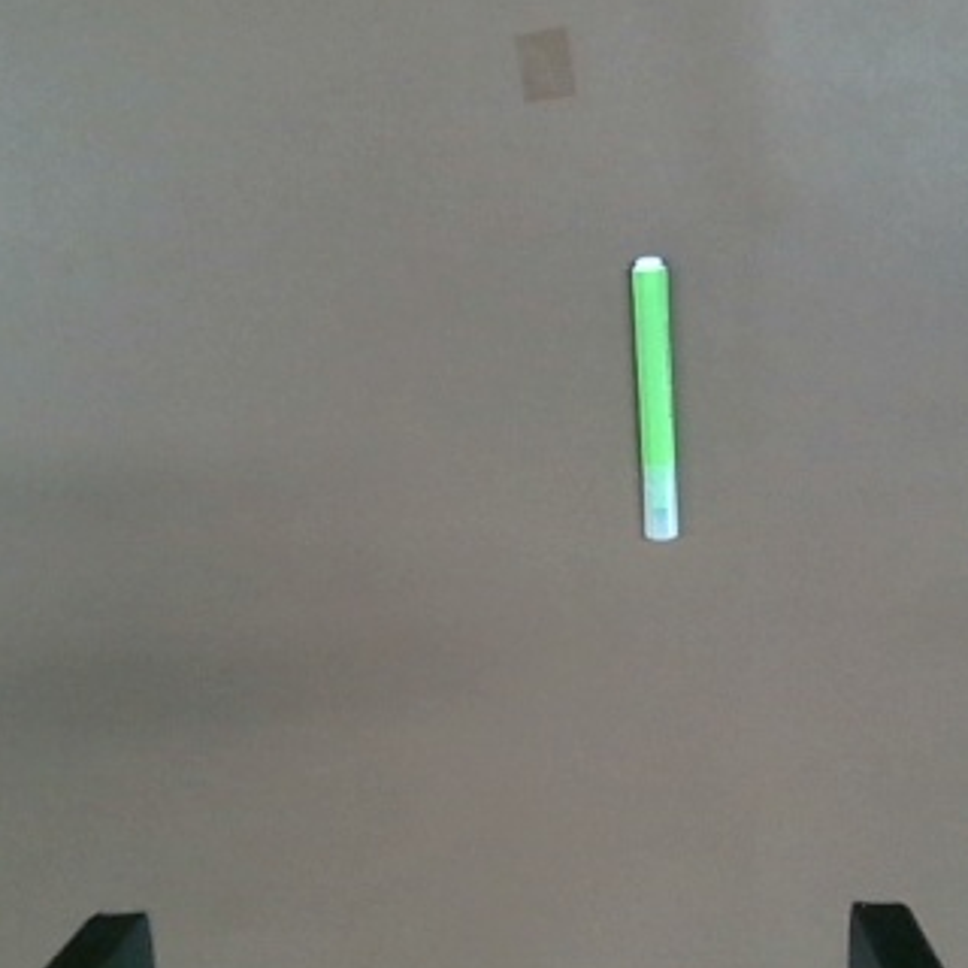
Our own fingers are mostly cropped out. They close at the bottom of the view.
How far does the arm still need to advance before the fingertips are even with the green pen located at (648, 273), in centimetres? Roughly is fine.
39 cm.
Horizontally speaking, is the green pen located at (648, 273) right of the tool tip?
Yep.
